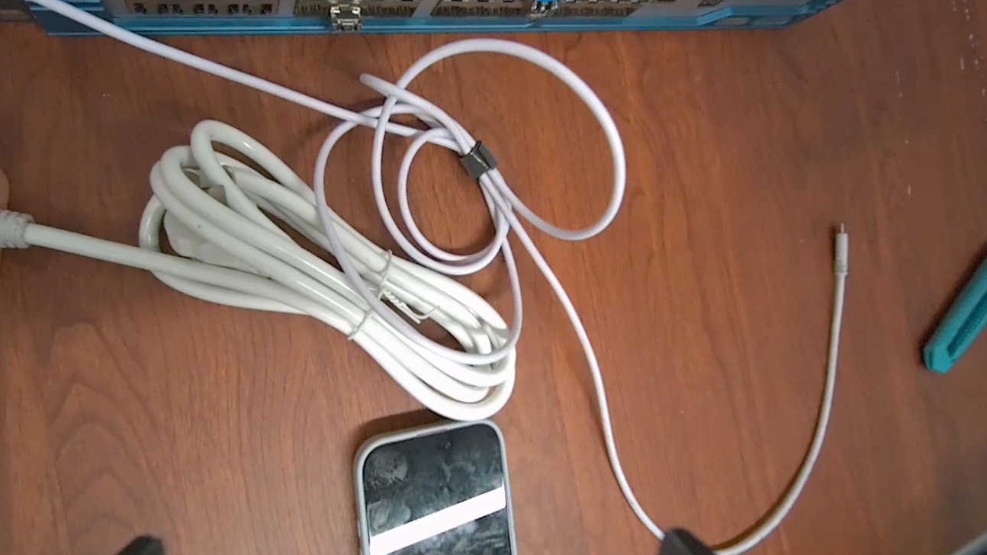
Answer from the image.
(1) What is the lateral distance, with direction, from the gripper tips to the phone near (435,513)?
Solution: 0.8 centimeters to the right
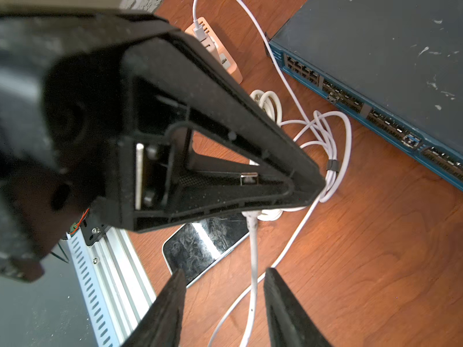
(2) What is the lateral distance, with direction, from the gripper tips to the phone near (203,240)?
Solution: 3.9 centimeters to the left
